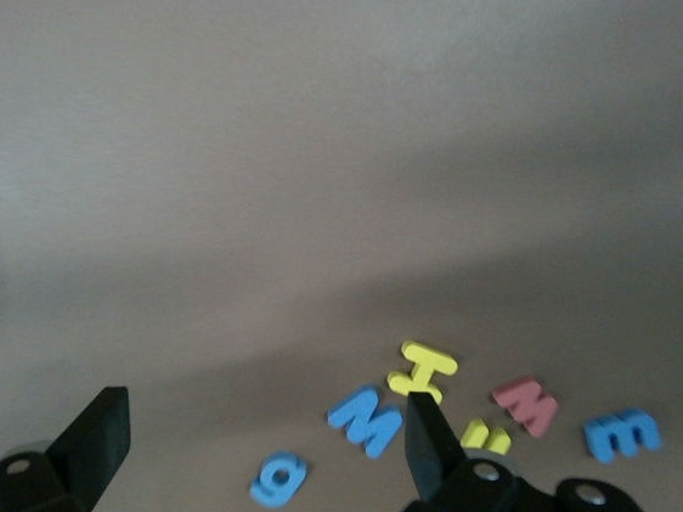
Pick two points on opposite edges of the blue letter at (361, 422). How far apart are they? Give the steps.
Physical span ≈ 2.7 cm
Endpoints: (348, 440), (378, 403)
Apparent span = √((378 - 348)² + (440 - 403)²) = 48 px
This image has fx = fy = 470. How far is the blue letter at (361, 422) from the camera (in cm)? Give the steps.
Depth = focal length · physical span / apparent span = 470 · 2.7 / 48 = 26.4 cm
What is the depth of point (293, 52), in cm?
24.5
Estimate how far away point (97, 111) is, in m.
0.25
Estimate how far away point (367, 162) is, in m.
0.26
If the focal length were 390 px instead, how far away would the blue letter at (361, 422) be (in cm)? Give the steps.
Depth = focal length · physical span / apparent span = 390 · 2.7 / 48 = 21.9 cm
